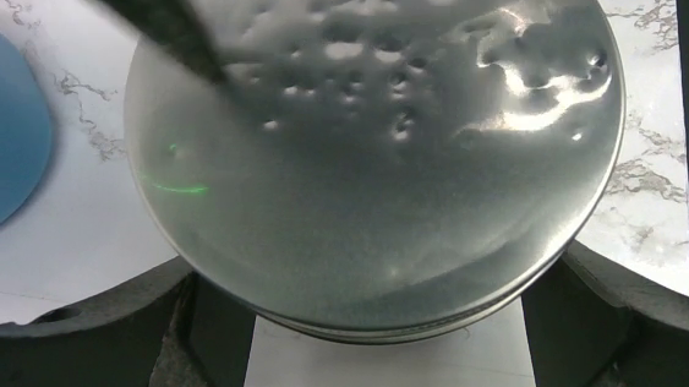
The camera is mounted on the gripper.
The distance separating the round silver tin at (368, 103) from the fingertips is 3.1 in.
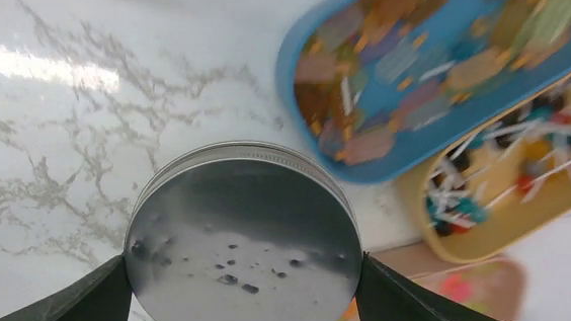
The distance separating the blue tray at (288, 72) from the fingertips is 4.3 in.
